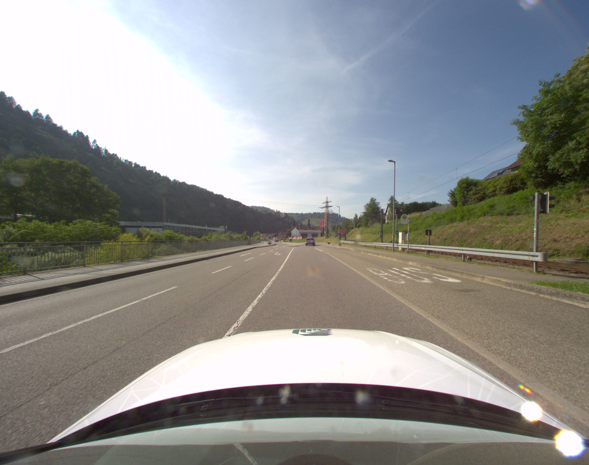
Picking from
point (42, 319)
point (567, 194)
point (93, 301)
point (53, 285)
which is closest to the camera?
point (42, 319)

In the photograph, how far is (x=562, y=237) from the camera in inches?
593

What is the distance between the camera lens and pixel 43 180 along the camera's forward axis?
72727 millimetres

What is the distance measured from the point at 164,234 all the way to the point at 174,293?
77.7 m

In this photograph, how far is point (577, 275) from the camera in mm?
7600

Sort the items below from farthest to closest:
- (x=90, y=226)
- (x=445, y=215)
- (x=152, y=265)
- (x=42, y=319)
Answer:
(x=90, y=226) > (x=445, y=215) > (x=152, y=265) > (x=42, y=319)

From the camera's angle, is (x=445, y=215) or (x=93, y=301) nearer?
(x=93, y=301)

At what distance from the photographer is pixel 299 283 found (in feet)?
26.6

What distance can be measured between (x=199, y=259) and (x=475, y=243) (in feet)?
85.5

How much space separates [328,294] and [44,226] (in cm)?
5797

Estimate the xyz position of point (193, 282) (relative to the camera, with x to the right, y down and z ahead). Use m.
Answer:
(-3.57, 1.77, 8.79)

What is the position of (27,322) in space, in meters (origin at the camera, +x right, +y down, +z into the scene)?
(-5.16, 1.72, 4.93)

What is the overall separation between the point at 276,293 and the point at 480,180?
1734 inches

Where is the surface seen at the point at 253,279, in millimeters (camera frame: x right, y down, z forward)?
(-1500, 1740, 9048)

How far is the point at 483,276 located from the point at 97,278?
13648 millimetres

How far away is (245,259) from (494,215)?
26.9 m

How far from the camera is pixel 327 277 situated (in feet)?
29.7

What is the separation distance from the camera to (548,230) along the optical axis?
16.5 meters

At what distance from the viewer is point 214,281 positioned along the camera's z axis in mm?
8895

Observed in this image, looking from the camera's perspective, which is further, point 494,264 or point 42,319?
point 494,264

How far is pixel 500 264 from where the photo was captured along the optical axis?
11.0 m

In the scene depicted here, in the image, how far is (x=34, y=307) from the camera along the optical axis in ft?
19.9

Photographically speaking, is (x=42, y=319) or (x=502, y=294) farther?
(x=502, y=294)
